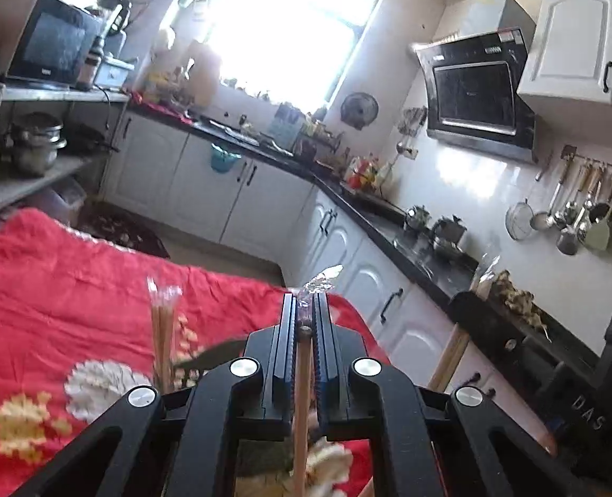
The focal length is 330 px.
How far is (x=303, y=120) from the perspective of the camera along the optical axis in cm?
233.1

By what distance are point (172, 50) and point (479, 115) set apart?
2.049 meters

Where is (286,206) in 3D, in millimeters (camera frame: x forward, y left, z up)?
(2019, 118, 258)

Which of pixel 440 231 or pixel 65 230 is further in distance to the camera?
pixel 440 231

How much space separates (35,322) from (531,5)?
2490 mm

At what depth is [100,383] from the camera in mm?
308

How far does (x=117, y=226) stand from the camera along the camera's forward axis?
172.5 cm

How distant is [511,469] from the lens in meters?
0.049

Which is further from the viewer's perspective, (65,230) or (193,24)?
(193,24)

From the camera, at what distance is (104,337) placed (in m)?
0.377

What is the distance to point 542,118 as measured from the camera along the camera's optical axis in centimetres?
101.4

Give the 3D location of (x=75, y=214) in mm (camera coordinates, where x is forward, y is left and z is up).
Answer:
(1289, 1116, 148)

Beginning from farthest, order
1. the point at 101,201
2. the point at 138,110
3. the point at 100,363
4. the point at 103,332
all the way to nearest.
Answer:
the point at 101,201 → the point at 138,110 → the point at 103,332 → the point at 100,363

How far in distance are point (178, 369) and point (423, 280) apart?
0.726 metres

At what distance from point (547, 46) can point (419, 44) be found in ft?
5.631

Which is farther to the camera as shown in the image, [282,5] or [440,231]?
[282,5]

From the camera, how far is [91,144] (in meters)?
1.379

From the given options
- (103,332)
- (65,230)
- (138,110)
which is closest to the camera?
(103,332)

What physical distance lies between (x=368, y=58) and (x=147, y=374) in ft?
8.629

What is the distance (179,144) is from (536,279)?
1915 millimetres

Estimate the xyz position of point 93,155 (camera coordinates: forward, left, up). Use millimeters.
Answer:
(1418, 1129, 481)

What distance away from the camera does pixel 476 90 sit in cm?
131.8

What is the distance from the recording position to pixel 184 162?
1.776 metres
